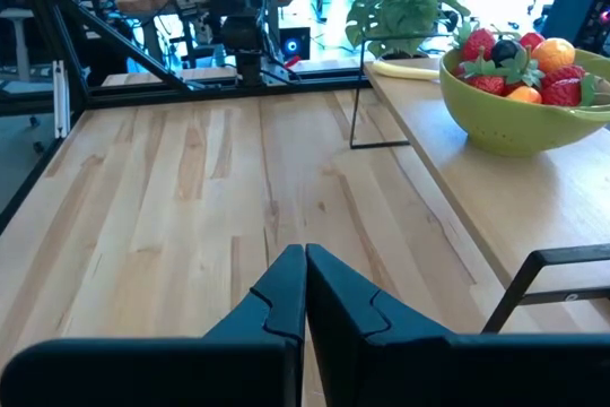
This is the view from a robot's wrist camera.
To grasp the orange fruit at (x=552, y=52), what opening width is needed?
30 mm

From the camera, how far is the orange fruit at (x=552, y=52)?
291 mm

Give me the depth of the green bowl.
290 mm

